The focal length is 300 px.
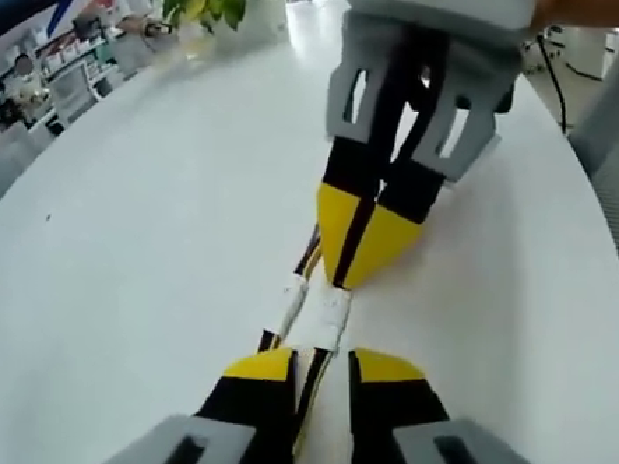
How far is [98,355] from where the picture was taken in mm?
150

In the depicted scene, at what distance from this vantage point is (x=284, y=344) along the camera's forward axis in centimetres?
13.9

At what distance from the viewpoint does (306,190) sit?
0.210 m

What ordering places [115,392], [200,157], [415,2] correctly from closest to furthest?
[415,2]
[115,392]
[200,157]

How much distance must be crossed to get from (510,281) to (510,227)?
0.040 m

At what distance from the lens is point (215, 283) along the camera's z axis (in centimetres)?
17.3

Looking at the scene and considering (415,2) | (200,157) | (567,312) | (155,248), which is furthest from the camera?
(200,157)

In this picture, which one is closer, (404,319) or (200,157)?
(404,319)

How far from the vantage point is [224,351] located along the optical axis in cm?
14.2

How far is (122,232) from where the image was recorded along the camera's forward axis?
0.229 meters

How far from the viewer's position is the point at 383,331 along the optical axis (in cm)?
13.2

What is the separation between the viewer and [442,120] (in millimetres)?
107

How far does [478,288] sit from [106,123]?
28.08 inches

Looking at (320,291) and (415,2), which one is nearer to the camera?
(415,2)

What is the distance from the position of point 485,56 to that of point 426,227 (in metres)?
0.104

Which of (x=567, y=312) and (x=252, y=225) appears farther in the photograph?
(x=252, y=225)

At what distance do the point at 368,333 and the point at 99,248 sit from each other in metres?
0.240

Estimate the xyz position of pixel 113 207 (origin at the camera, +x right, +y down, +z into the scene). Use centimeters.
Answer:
(-20.6, -2.2, 26.1)

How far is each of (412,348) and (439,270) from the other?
0.046 metres

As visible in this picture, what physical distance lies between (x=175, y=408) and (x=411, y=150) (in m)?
0.171

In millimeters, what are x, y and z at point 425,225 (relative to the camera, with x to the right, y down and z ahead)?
(69, -3, 167)

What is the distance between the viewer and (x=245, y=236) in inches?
7.58

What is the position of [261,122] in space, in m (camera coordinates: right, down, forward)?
(-0.052, -0.116, 0.299)
